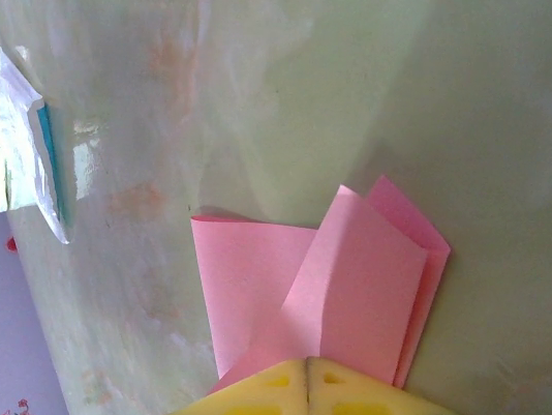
[INFO] point (x=100, y=278) rearward offset from point (x=108, y=9): 10.0 cm
[INFO] point (x=106, y=248) or point (x=332, y=242) farther away: point (x=106, y=248)
[INFO] more remote of point (x=128, y=183) and point (x=173, y=120): point (x=128, y=183)
[INFO] Euclidean point (x=106, y=248)–point (x=108, y=9): 11.7 cm
[INFO] camera range to point (x=339, y=390): 7.3 cm
[INFO] Euclidean point (x=332, y=242)–point (x=339, y=390): 2.8 cm
